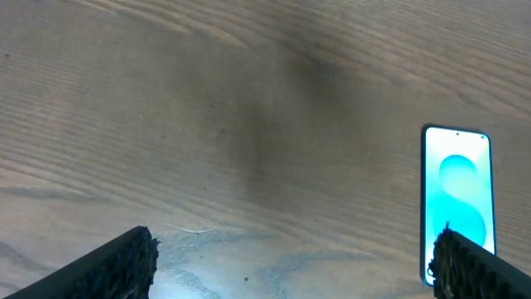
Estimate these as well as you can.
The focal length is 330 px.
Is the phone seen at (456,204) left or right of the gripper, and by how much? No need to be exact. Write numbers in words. right by one hundred sixty-three millimetres
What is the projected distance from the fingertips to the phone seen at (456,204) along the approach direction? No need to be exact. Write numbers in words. two hundred millimetres
